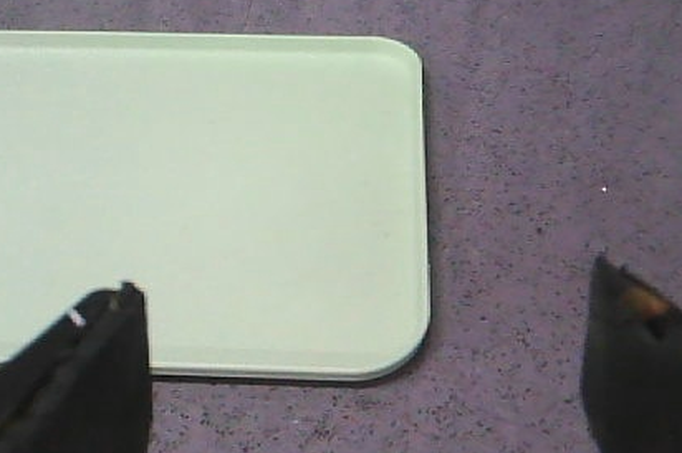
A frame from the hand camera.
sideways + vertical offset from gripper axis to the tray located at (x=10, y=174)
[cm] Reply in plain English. To center the tray located at (x=10, y=174) on the tool axis, the gripper moves 19 cm to the left and 12 cm down.
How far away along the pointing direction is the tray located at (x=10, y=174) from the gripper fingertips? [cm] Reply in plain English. Along the gripper's pointing direction, the tray located at (x=10, y=174) lies ahead of the fingertips by 32 cm.
